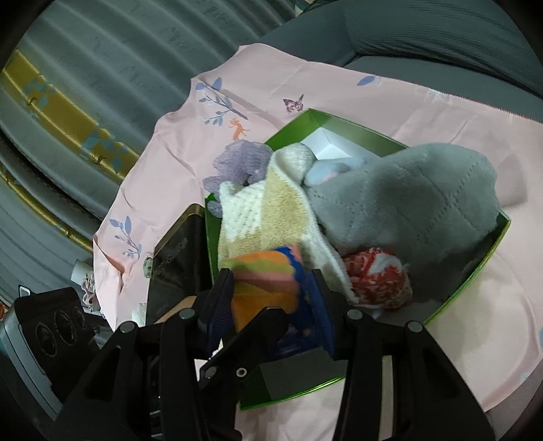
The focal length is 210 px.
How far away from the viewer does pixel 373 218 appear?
4.60 inches

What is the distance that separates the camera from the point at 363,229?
12.1 centimetres

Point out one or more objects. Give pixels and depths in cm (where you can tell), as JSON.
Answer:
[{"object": "box", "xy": [475, 271]}, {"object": "grey plush", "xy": [407, 204], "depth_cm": 10.6}]

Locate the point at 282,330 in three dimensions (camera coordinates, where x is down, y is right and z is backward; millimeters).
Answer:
(55, 5, -95)

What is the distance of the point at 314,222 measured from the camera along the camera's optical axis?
0.126m

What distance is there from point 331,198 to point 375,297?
6.6 cm

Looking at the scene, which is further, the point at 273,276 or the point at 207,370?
the point at 273,276

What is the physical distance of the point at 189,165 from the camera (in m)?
0.562

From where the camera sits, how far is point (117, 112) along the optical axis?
2.318ft

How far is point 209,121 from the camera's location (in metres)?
0.517

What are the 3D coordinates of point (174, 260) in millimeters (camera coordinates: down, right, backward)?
(44, -112, -217)

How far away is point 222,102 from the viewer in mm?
485

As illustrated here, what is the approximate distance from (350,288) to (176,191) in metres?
0.593

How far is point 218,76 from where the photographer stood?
0.488 meters

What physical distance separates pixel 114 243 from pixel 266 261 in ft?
2.620

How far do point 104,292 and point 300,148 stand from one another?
92.9 centimetres

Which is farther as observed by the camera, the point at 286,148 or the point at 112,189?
the point at 112,189

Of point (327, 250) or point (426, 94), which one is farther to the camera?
point (426, 94)
